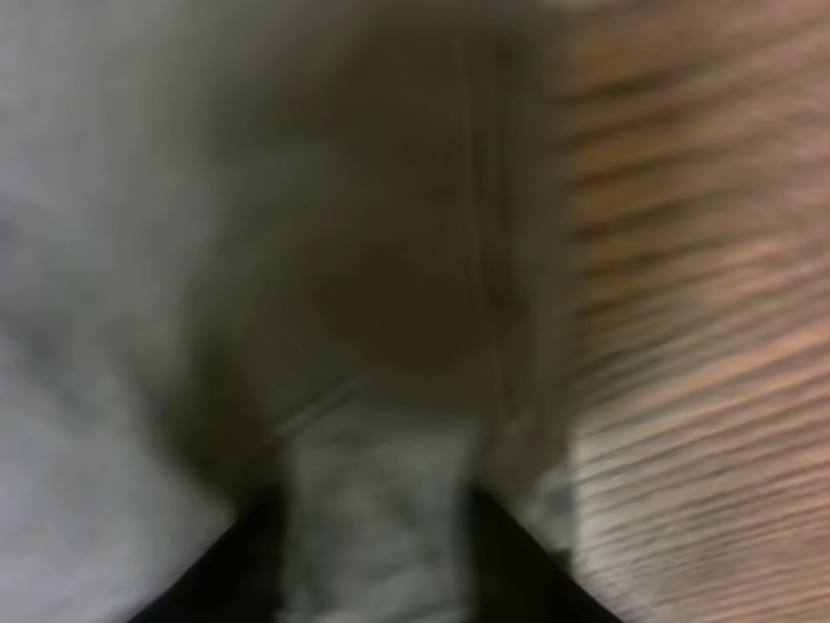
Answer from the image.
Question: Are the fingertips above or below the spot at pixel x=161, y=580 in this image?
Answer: above

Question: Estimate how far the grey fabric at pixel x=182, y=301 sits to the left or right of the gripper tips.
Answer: 0.030 m to the left

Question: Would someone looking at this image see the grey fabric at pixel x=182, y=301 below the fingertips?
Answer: no

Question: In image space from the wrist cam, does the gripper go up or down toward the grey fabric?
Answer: up

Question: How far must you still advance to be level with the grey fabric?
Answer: about 0.009 m

